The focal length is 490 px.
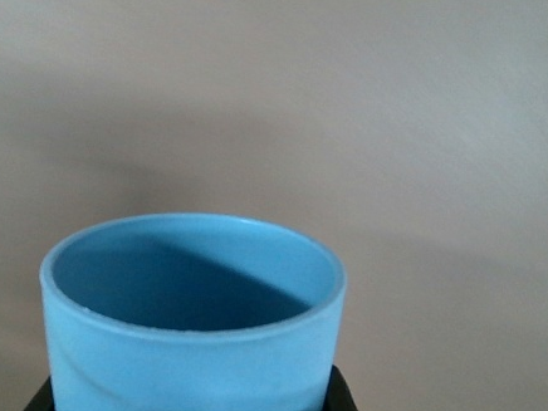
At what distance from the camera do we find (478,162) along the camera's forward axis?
271 millimetres

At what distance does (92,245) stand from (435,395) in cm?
24.0

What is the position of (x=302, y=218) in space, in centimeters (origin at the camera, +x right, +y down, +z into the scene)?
(1.5, 0.7, 28.0)

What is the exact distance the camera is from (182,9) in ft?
0.848

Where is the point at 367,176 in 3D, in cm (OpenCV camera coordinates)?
(5.1, -1.6, 27.4)

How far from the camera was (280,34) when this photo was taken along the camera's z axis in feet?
0.853

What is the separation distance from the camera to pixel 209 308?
0.559ft

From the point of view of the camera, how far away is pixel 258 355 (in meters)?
0.104

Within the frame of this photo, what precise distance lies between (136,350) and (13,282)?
0.238 meters

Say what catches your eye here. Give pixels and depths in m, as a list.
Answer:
- cup [194,356]: 0.100 m

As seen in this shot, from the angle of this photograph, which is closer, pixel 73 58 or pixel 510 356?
pixel 73 58

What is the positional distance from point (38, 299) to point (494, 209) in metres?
0.276

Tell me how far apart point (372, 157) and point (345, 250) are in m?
0.055

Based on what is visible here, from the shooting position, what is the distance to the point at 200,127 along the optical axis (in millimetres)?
271

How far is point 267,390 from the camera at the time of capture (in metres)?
0.109

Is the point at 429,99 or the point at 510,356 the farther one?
the point at 510,356

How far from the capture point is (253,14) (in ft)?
0.847
